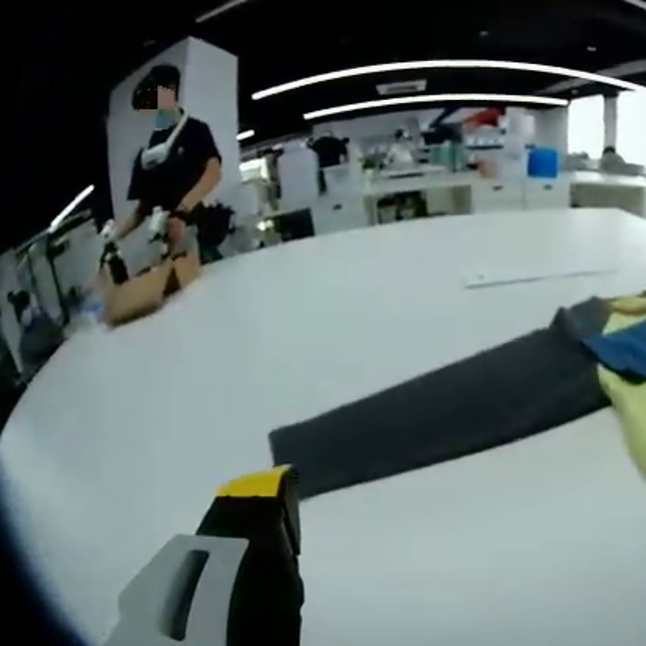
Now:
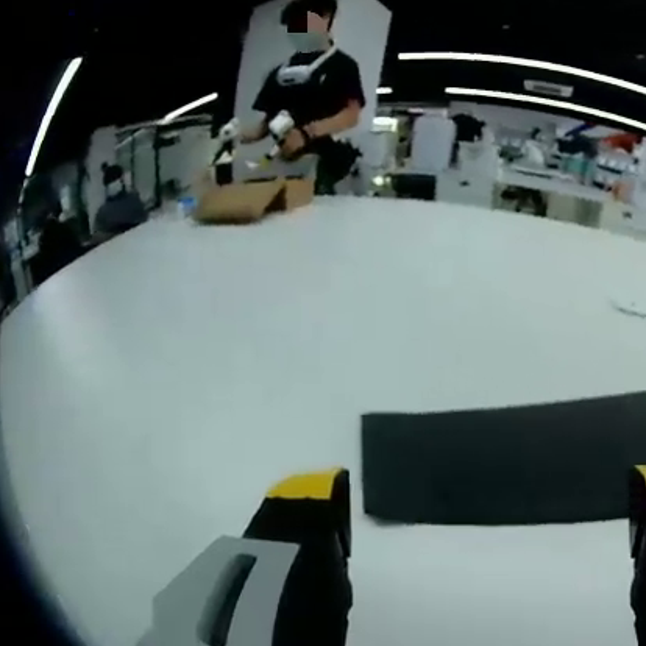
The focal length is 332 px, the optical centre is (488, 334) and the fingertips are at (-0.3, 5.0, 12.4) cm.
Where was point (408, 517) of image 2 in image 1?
[311, 492]
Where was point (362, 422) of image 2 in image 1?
[271, 438]
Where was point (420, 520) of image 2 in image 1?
[319, 490]
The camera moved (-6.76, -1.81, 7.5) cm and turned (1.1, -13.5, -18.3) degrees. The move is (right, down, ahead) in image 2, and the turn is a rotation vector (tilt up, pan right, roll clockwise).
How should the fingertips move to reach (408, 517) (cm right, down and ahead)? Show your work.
In image 1: (311, 492)
Lens distortion: noticeable, but triangulation still works here
Corrected for the turn = (311, 492) rotated by (-1.1, 13.5, 18.3) degrees = (364, 437)
Shift in y = 437 - 517 = -80 px
Pixels from centre = 437 - 334 = 103 px
Depth = (focal length · move down - pixels from centre · move ahead) / shift = (332 · (-1.81) - 103 · 7.5) / (-80) = (-600.92 - 772.5) / (-80) = -1373.42 / (-80) = 17.2 cm
Right of the camera ≈ -4.8 cm
Down from the camera ≈ 11.0 cm
From the fingertips = (right, down, depth) - fingertips = (-4.8, 11.0, 17.2) - (-0.3, 5.0, 12.4) = (-4.5, 6.0, 4.8) cm
Between the fingers? no
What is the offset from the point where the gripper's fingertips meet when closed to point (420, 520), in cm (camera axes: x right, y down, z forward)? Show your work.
In image 1: (319, 490)
Lens distortion: noticeable, but triangulation still works here
Corrected for the turn = (319, 490) rotated by (-1.1, 13.5, 18.3) degrees = (370, 438)
Shift in y = 438 - 520 = -82 px
Pixels from centre = 438 - 334 = 104 px
Depth = (focal length · move down - pixels from centre · move ahead) / shift = (332 · (-1.81) - 104 · 7.5) / (-82) = (-600.92 - 780) / (-82) = -1380.92 / (-82) = 16.8 cm
Right of the camera ≈ -3.9 cm
Down from the camera ≈ 10.8 cm
From the fingertips = (right, down, depth) - fingertips = (-3.9, 10.8, 16.8) - (-0.3, 5.0, 12.4) = (-3.6, 5.8, 4.4) cm
Between the fingers? no
